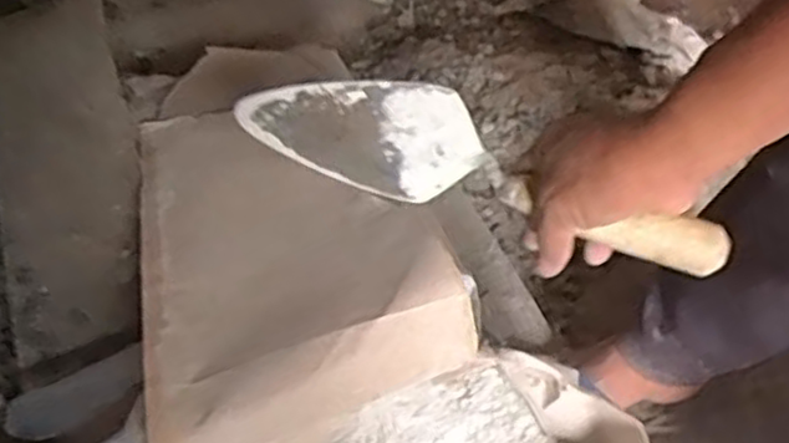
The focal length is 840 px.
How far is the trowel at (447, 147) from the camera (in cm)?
54.0
